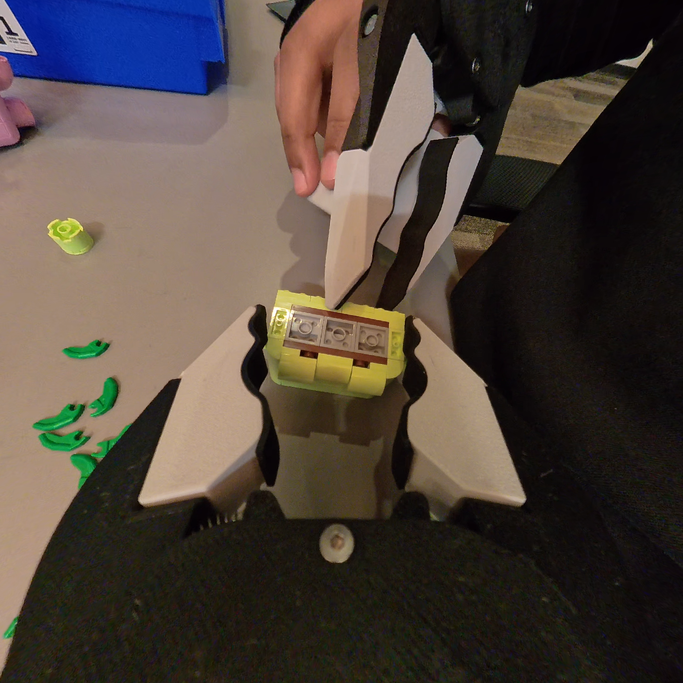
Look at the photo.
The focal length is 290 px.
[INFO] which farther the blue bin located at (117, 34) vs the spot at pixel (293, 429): blue bin located at (117, 34)
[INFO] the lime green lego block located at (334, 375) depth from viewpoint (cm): 13.2
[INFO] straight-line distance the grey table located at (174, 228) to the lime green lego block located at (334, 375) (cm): 15.3
